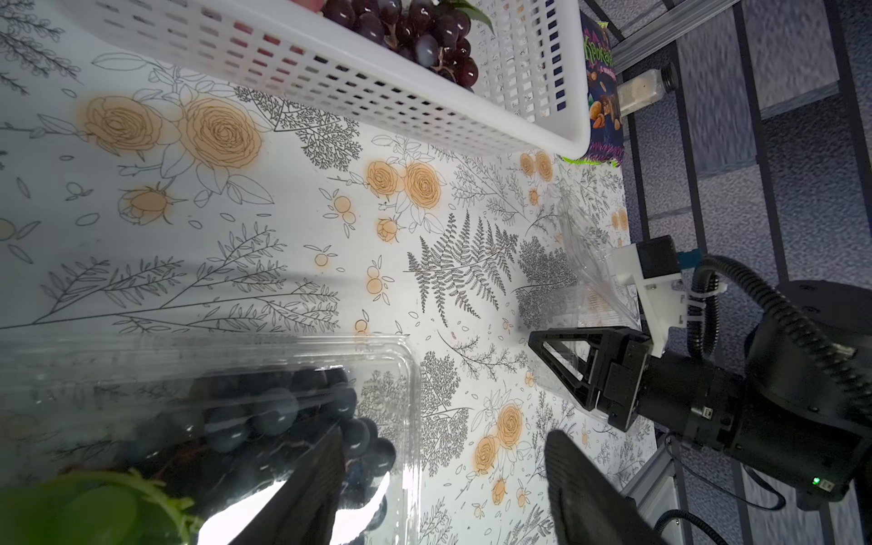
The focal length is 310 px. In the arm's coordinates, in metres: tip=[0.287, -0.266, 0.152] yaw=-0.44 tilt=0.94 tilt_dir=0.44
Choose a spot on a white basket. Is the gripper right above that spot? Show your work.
White basket: at (261, 44)
Where the gripper would land: (334, 402)
Gap right in the picture ≈ -0.052 m
Gap up in the picture ≈ 0.151 m
Picture right, in the arm's axes = (cos(yaw), sin(yaw)) = (cos(-0.44), sin(-0.44)) = (0.905, -0.426)
Picture up, in the arm's axes = (-sin(yaw), cos(yaw)) = (0.426, 0.905)
Move = gap right * picture right + gap up * picture up = -0.052 * (0.905, -0.426) + 0.151 * (0.426, 0.905) = (0.017, 0.159) m
Goal = tip + move = (0.287, -0.266) + (0.017, 0.159) = (0.304, -0.107) m
Length of the move = sqrt(0.017^2 + 0.159^2) = 0.160 m
Lined up (within 0.02 m)? 0.160 >= 0.02, so no
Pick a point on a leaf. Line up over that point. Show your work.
Leaf: at (110, 61)
Where the gripper would land: (334, 402)
Gap right in the picture ≈ -0.108 m
Gap up in the picture ≈ 0.159 m
Picture right, in the arm's axes = (cos(yaw), sin(yaw)) = (cos(-0.44), sin(-0.44)) = (0.905, -0.426)
Picture up, in the arm's axes = (-sin(yaw), cos(yaw)) = (0.426, 0.905)
Move = gap right * picture right + gap up * picture up = -0.108 * (0.905, -0.426) + 0.159 * (0.426, 0.905) = (-0.030, 0.190) m
Goal = tip + move = (0.287, -0.266) + (-0.030, 0.190) = (0.257, -0.076) m
Length of the move = sqrt((-0.030)^2 + 0.190^2) = 0.192 m
Lined up before moving (within 0.02 m)? 0.192 >= 0.02, so no
